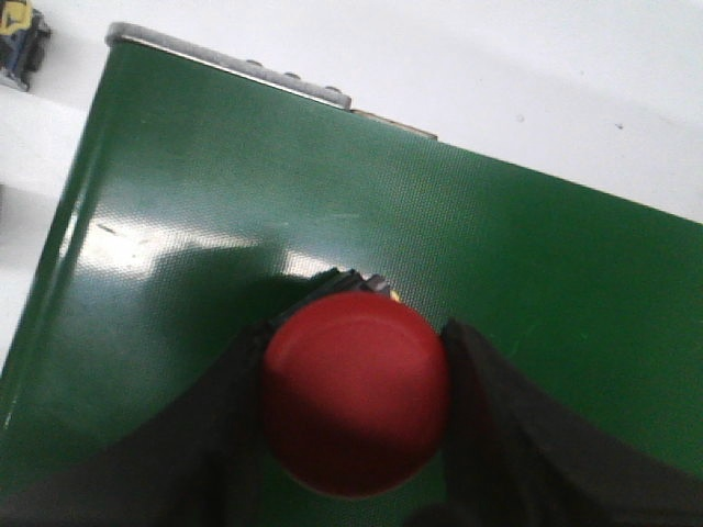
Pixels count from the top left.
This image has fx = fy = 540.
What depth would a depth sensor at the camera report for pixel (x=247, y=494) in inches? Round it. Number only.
4
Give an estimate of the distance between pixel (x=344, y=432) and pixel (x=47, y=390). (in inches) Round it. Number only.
4
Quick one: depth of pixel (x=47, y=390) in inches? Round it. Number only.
6
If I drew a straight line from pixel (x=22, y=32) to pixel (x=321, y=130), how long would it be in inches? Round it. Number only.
5
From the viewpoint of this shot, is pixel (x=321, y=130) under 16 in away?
yes
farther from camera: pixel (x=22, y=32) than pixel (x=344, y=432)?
yes
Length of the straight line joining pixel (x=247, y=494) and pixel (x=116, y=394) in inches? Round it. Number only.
3
